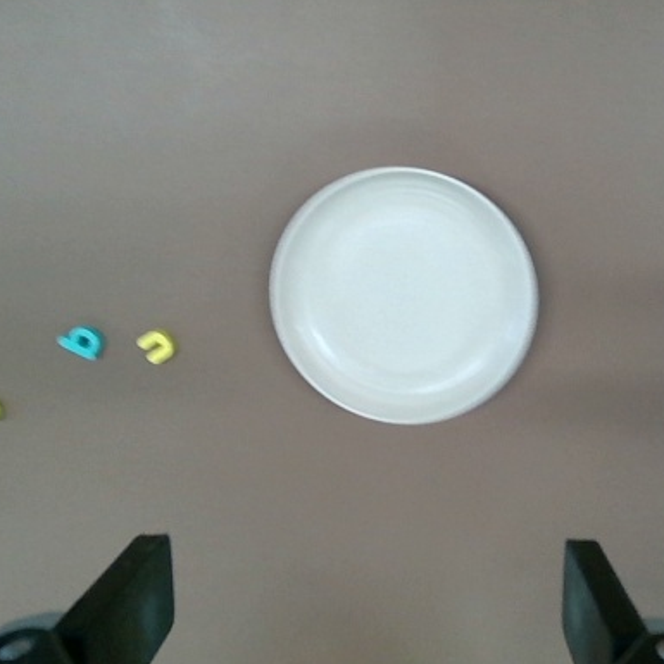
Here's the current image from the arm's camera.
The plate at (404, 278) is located thirty-seven centimetres from the end effector's fingertips.
